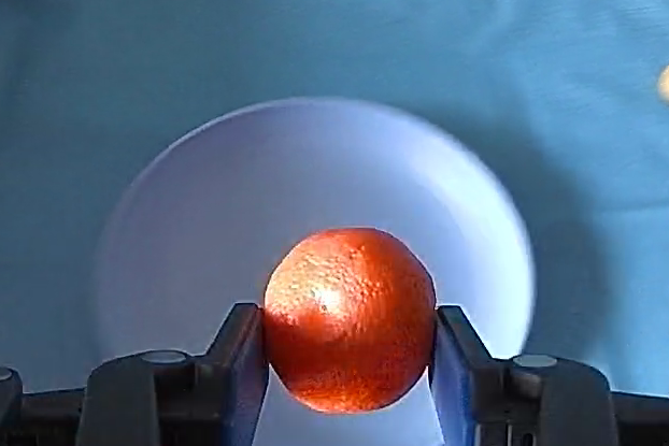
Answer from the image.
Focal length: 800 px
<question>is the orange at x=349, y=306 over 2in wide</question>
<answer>nope</answer>
